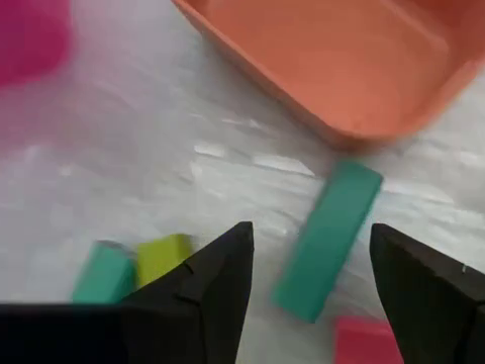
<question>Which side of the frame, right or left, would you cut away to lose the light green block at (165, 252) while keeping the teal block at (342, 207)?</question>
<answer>left</answer>
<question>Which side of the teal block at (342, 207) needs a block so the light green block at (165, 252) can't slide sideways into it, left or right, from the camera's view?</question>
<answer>left</answer>
